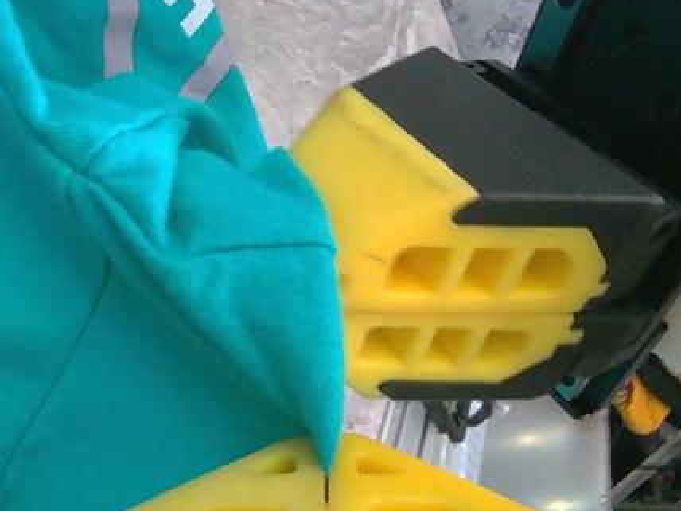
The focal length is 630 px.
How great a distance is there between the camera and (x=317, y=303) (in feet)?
0.301

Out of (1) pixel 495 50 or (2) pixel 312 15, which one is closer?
(2) pixel 312 15

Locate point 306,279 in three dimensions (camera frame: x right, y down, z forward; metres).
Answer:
(-0.005, 0.004, 0.094)

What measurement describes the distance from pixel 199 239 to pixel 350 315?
1.13 inches

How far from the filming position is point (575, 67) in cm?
13.3

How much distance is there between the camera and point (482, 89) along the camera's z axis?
118 millimetres

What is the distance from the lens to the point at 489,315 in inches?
4.45

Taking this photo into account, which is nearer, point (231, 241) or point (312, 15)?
point (231, 241)

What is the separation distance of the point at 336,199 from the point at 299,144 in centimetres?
1.4

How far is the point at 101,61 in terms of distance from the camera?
18.9cm

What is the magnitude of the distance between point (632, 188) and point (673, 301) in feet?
0.121

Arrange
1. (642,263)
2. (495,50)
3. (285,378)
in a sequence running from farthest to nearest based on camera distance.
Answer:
(495,50)
(642,263)
(285,378)

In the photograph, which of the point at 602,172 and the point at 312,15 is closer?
the point at 602,172

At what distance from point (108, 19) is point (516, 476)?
0.460 meters

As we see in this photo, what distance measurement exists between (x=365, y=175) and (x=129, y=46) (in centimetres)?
13.7

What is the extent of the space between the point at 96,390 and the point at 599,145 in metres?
0.124

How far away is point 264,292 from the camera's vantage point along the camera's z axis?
0.314 feet

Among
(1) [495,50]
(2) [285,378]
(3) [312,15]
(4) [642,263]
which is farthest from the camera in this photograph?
(1) [495,50]

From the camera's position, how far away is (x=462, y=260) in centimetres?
9.9

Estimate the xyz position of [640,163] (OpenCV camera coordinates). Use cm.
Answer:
(5.8, -1.8, 12.2)

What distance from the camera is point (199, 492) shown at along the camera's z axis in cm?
7.3

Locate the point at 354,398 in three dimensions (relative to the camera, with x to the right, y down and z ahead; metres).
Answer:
(0.007, 0.071, 0.313)

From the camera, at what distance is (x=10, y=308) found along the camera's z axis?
0.139 metres
